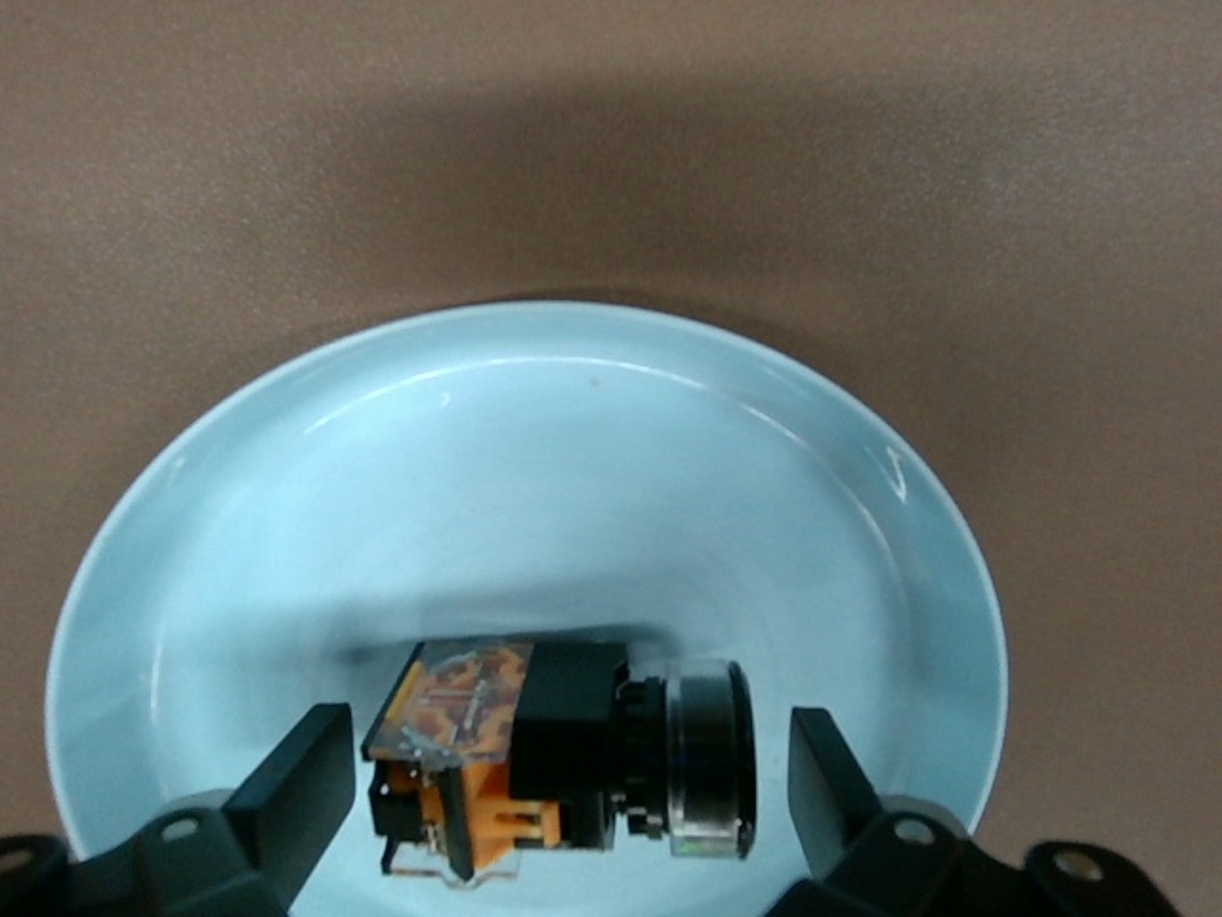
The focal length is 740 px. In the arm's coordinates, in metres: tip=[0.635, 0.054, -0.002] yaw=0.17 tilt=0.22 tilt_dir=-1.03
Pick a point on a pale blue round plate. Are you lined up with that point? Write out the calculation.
Pale blue round plate: pixel (573, 440)
Going straight down, the gripper lands at: (570, 737)
Gap right in the picture ~ 0.003 m
Gap up in the picture ~ 0.071 m
Picture right, in the arm's axes = (cos(yaw), sin(yaw)) = (cos(0.17), sin(0.17)) = (0.986, 0.169)
Picture up, in the arm's axes = (-sin(yaw), cos(yaw)) = (-0.169, 0.986)
Move = gap right * picture right + gap up * picture up = 0.003 * (0.986, 0.169) + 0.071 * (-0.169, 0.986) = (-0.009, 0.071) m
New position = tip + move = (0.635, 0.054) + (-0.009, 0.071) = (0.626, 0.125) m
Distance to move = sqrt((-0.009)**2 + 0.071**2) = 0.072 m
Lined up (within 0.02 m)? 0.072 >= 0.02, so no
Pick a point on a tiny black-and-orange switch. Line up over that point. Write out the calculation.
Tiny black-and-orange switch: pixel (554, 767)
Going straight down, the gripper lands at: (570, 737)
Gap right in the picture ~ -0.003 m
Gap up in the picture ~ 0.022 m, ignoring height (the point only appears below the landing spot because of the viewpoint)
Picture right, in the arm's axes = (cos(yaw), sin(yaw)) = (cos(0.17), sin(0.17)) = (0.986, 0.169)
Picture up, in the arm's axes = (-sin(yaw), cos(yaw)) = (-0.169, 0.986)
Move = gap right * picture right + gap up * picture up = -0.003 * (0.986, 0.169) + 0.022 * (-0.169, 0.986) = (-0.007, 0.021) m
New position = tip + move = (0.635, 0.054) + (-0.007, 0.021) = (0.628, 0.075) m
Distance to move = sqrt((-0.007)**2 + 0.021**2) = 0.022 m
Lined up to begin with (within 0.02 m)? 0.022 >= 0.02, so no
